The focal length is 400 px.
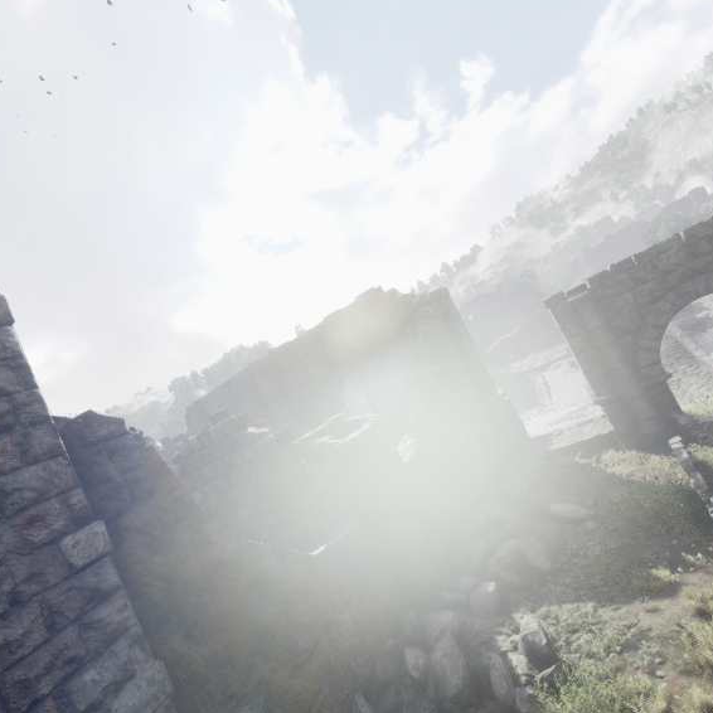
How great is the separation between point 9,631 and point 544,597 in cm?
738

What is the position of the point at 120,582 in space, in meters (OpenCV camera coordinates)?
(-2.29, 2.20, 4.02)

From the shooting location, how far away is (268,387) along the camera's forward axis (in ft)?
69.0

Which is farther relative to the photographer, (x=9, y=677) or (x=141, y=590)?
(x=141, y=590)

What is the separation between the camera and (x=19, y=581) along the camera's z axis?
3468mm

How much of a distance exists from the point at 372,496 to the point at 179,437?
22.4 meters

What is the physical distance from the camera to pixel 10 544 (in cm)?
352

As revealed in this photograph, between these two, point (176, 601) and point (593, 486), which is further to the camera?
point (593, 486)

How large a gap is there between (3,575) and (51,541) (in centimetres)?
38

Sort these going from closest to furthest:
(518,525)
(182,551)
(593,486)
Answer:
1. (182,551)
2. (518,525)
3. (593,486)

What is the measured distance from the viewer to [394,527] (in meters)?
7.51

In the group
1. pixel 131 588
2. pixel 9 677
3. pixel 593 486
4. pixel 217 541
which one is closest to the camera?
pixel 9 677

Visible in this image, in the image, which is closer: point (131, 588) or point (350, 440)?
point (131, 588)

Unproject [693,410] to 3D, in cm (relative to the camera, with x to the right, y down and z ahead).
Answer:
(1217, 195, 1416)

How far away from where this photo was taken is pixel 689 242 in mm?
11631

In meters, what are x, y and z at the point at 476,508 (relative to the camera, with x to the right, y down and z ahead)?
(3.23, 4.06, 10.69)

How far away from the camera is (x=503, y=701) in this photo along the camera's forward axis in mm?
5048

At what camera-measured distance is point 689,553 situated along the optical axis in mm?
6464

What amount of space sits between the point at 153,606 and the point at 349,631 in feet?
10.0

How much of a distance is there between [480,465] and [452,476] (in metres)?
2.21

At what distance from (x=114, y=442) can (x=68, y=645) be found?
196 centimetres

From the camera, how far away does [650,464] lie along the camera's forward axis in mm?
11058

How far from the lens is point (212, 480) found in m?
10.2
